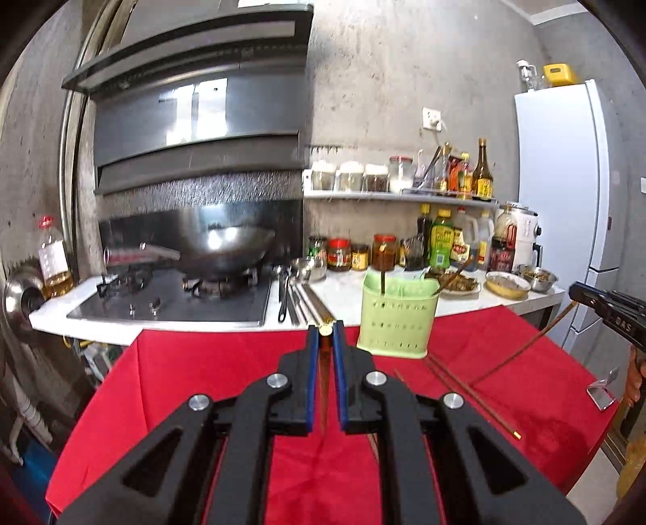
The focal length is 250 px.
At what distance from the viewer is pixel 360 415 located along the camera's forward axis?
0.067 m

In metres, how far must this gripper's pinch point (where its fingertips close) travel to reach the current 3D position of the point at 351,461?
0.232

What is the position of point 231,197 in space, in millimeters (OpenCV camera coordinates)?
(-331, -272, 835)

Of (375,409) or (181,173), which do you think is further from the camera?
(181,173)

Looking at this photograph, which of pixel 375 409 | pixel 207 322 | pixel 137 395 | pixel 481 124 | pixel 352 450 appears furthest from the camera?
pixel 481 124

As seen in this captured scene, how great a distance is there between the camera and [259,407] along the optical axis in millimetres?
67

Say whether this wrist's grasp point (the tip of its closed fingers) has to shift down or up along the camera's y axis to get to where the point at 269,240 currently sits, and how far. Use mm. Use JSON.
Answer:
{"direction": "up", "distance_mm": 123}

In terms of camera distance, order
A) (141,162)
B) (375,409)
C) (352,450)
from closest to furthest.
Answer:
1. (375,409)
2. (352,450)
3. (141,162)

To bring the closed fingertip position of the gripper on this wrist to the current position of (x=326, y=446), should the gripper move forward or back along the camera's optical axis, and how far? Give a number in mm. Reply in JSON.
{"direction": "forward", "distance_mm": 136}

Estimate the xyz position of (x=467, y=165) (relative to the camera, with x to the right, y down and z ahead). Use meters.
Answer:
(0.579, -0.425, 0.808)

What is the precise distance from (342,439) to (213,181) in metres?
0.877

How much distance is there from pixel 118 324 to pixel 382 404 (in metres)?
0.709

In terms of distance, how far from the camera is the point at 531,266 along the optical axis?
0.788 meters

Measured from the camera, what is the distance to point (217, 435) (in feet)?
0.210

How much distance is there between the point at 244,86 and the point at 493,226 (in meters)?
1.102

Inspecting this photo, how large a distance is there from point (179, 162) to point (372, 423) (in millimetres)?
959

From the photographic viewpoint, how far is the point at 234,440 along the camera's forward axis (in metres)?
0.053

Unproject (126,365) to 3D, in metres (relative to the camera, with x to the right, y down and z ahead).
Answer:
(-0.392, 0.187, 0.357)

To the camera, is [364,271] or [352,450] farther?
[364,271]

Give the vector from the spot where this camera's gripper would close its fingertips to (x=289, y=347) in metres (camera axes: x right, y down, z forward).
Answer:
(-0.065, 0.114, 0.342)

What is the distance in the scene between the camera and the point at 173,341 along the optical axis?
0.460 metres

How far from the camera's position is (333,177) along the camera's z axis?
0.782 m

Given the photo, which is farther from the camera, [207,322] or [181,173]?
[181,173]

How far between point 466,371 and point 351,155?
2.568ft

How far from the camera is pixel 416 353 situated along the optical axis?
0.437 metres

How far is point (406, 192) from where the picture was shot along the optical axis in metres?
0.783

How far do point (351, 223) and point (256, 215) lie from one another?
35.4 centimetres
